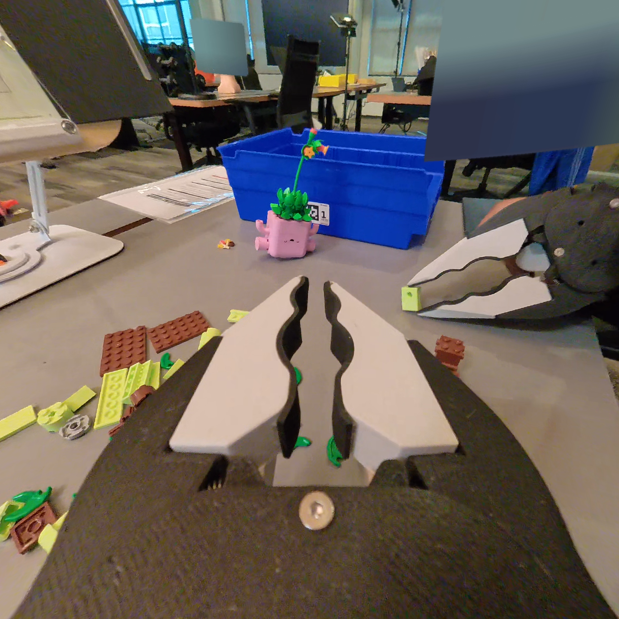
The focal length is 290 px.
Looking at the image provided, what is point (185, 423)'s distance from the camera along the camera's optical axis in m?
0.070

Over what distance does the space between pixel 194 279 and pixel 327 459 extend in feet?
0.816

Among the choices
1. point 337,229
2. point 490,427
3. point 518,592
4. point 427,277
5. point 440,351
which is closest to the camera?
point 518,592

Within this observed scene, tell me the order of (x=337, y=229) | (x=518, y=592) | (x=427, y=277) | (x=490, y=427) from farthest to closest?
(x=337, y=229), (x=427, y=277), (x=490, y=427), (x=518, y=592)

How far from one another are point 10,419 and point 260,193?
1.149ft

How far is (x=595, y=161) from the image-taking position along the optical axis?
3083 mm

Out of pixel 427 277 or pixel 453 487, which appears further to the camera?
pixel 427 277

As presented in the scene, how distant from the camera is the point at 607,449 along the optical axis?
17.5cm

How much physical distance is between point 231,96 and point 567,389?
2.683 metres

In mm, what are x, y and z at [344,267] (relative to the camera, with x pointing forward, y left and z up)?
(354, -44, 51)

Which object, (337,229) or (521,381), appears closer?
(521,381)

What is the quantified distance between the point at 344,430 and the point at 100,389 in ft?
0.736

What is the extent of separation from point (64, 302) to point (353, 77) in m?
5.072

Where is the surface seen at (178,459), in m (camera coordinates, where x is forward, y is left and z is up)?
(0.063, 0.028, -0.032)

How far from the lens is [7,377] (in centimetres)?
23.5

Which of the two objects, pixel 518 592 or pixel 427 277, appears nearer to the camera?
pixel 518 592

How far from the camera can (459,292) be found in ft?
1.012

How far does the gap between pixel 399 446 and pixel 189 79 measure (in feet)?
8.676

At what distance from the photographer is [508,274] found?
1.098ft

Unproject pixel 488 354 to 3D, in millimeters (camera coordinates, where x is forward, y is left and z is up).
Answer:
(240, -153, -38)

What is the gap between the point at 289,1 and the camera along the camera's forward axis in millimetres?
4885

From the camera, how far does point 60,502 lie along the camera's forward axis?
0.543 ft

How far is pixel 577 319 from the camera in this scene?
0.275 metres
